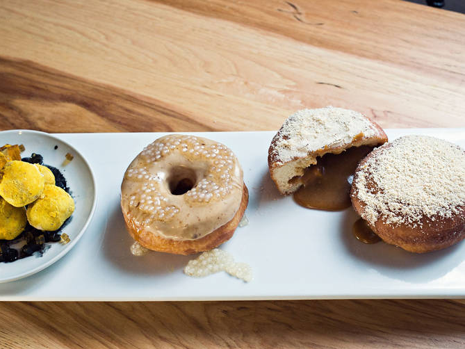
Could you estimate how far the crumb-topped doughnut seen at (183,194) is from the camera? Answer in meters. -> About 0.486 meters from the camera.
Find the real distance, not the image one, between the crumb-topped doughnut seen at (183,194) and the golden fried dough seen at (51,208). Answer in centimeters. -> I get 9.3 centimeters.
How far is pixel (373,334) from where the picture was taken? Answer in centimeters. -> Approximately 46.0 centimeters.
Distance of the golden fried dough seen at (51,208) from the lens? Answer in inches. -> 19.0 inches or so.
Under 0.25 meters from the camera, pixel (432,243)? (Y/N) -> N
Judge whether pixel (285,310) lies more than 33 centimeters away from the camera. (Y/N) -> Y
